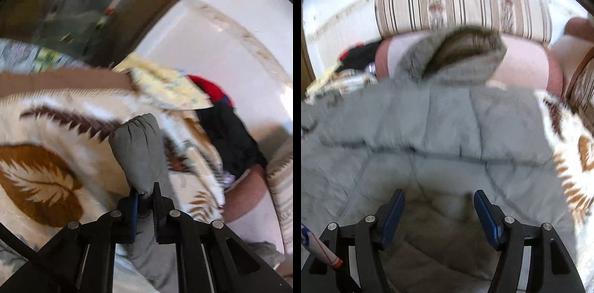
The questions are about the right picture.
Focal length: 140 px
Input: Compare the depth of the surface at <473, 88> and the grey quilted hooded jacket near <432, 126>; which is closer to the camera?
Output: The grey quilted hooded jacket near <432, 126> is in front.
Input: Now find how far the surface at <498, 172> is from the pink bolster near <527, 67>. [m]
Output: Just about 0.453 metres.
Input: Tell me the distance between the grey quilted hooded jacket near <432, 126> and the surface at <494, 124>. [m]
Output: The distance is about 0.084 metres.
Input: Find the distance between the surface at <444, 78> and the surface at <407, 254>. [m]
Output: Looks like 0.355 metres.
